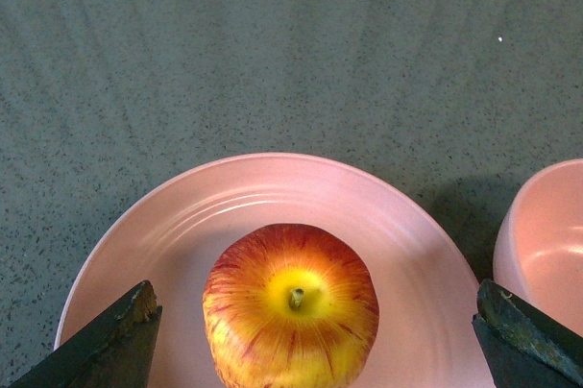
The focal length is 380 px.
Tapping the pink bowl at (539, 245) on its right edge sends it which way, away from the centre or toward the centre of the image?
Toward the centre.
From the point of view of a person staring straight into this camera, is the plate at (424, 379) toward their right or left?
Left.
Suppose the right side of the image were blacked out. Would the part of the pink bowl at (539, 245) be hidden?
Yes.
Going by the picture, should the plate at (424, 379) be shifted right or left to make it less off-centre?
Left.
